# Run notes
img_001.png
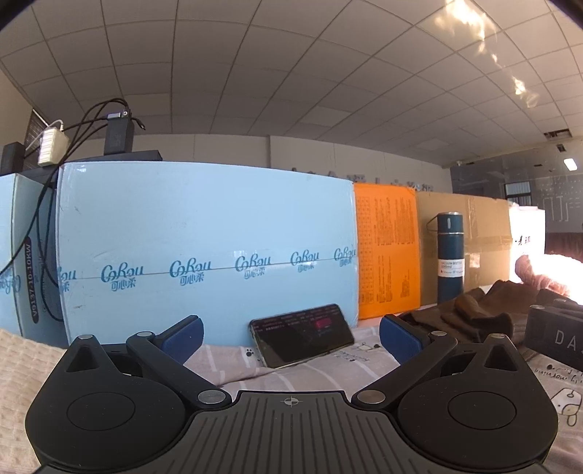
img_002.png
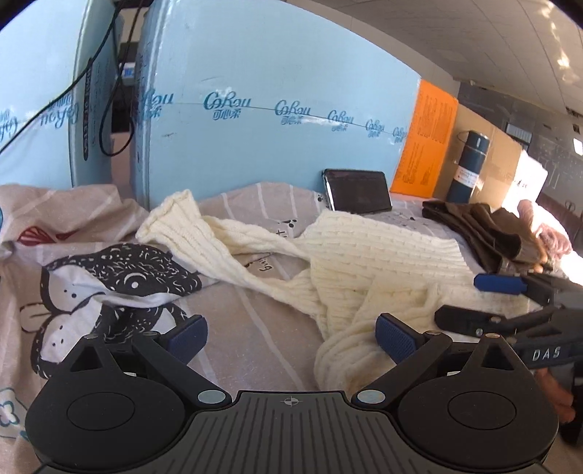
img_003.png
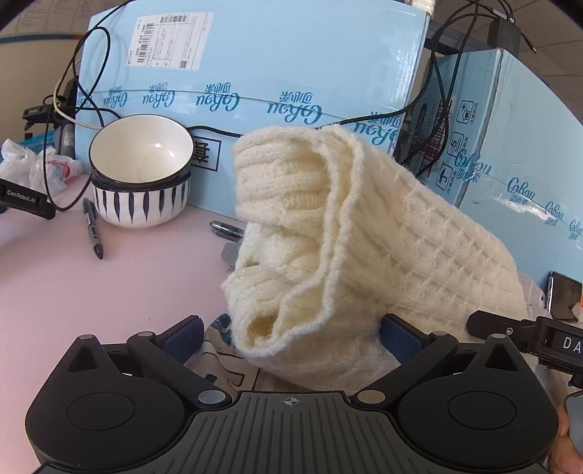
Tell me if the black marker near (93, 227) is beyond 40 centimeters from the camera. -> no
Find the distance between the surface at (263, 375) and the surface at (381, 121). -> 23.0 centimeters
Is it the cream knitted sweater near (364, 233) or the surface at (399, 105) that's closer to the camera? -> the cream knitted sweater near (364, 233)
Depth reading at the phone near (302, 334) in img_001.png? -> 38.9 centimeters
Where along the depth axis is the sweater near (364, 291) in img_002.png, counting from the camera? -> 21.9 centimeters
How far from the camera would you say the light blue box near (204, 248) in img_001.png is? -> 33.8 centimeters
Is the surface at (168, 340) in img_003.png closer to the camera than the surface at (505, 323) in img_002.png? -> yes
